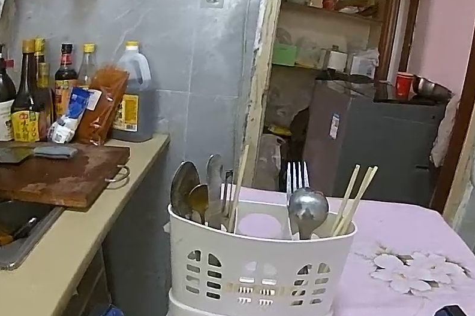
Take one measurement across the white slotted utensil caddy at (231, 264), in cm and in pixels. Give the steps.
Physical size ≈ 17.4 cm
Edge pixels: (171, 259), (341, 274)
Size in the image = √((341 − 171)² + (274 − 259)²) = 171 px
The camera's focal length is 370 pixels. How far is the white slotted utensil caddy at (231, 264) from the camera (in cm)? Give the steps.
Distance = focal length × physical size ÷ size in the image = 370 × 17.4 ÷ 171 = 37.6 cm
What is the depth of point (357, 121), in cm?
136.9
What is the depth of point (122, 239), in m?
1.08
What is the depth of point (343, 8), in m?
2.03
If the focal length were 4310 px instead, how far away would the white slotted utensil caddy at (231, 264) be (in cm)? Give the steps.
Distance = focal length × physical size ÷ size in the image = 4310 × 17.4 ÷ 171 = 438.6 cm
